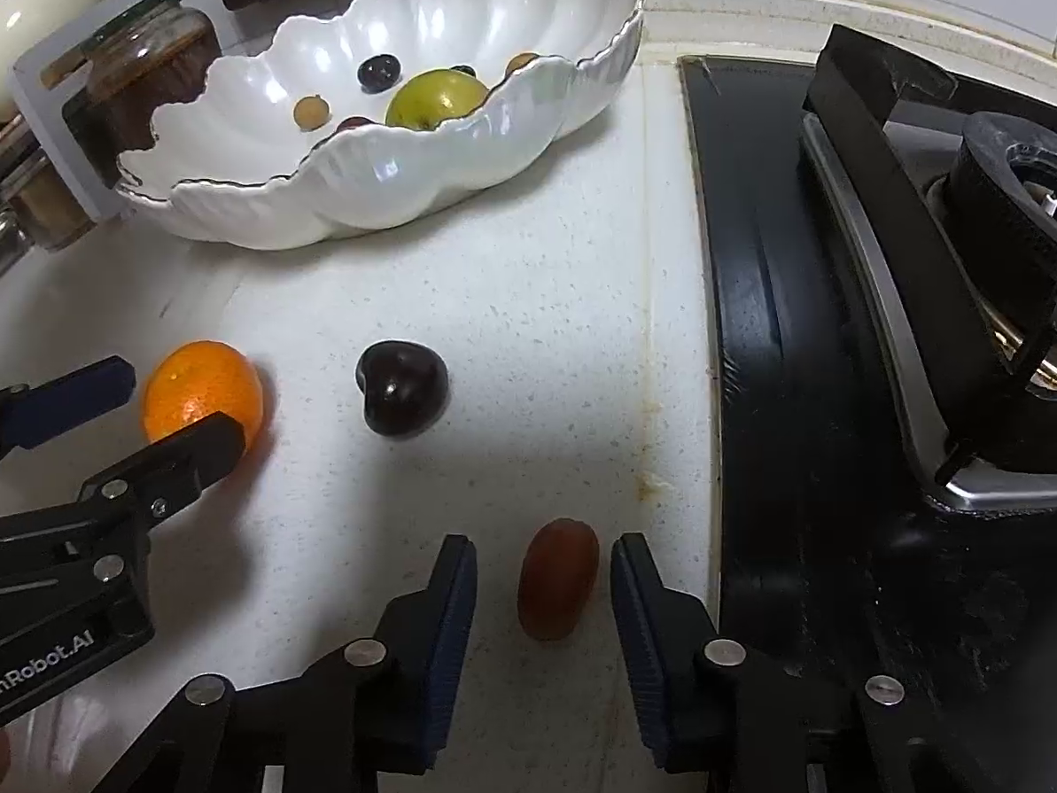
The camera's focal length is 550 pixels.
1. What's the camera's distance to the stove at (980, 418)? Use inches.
3.8 inches
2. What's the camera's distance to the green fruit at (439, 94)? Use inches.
7.7 inches
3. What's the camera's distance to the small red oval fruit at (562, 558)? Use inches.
4.8 inches
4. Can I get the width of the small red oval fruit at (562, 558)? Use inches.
0.7 inches
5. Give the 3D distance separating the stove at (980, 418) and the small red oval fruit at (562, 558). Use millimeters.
106 millimeters
